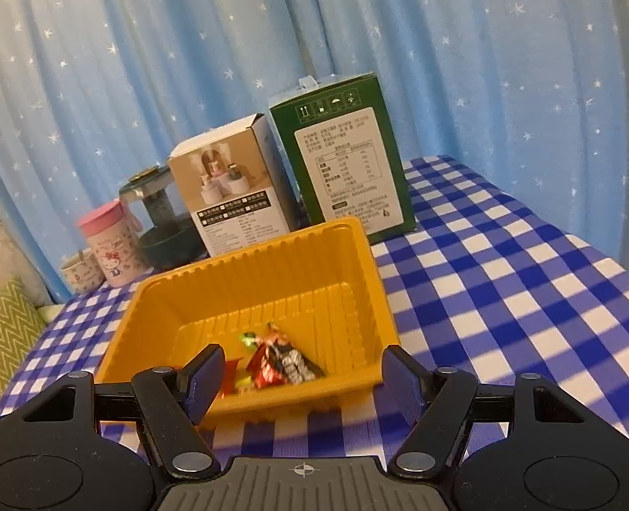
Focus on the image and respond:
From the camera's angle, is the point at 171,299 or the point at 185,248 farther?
the point at 185,248

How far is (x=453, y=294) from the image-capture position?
353 mm

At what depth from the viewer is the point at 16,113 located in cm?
87.0

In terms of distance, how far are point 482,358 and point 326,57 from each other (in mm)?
618

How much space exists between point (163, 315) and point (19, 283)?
101.0 centimetres

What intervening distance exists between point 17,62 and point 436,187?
1.13 meters

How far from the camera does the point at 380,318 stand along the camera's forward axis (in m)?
0.27

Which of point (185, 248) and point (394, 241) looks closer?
point (394, 241)

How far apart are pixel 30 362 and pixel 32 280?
0.86 m

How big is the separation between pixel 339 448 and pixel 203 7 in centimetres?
83.9

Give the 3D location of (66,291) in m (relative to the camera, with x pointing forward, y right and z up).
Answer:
(1.198, -0.919, -0.130)

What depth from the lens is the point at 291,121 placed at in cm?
40.1

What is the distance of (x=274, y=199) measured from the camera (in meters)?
0.53

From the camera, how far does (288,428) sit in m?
0.28

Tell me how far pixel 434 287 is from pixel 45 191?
120.8cm

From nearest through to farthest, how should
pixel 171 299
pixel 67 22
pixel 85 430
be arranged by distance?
pixel 85 430 < pixel 171 299 < pixel 67 22

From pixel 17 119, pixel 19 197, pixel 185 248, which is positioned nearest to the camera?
pixel 185 248

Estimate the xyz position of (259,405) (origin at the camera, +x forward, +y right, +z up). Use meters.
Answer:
(0.240, -0.036, -0.100)

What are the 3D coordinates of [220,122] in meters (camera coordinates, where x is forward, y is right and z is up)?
(0.806, -0.208, 0.300)

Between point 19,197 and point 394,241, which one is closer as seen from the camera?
point 394,241

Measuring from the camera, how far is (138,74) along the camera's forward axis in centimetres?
73.7

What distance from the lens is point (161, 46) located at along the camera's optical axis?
2.261 ft

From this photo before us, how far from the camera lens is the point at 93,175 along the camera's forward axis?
915mm
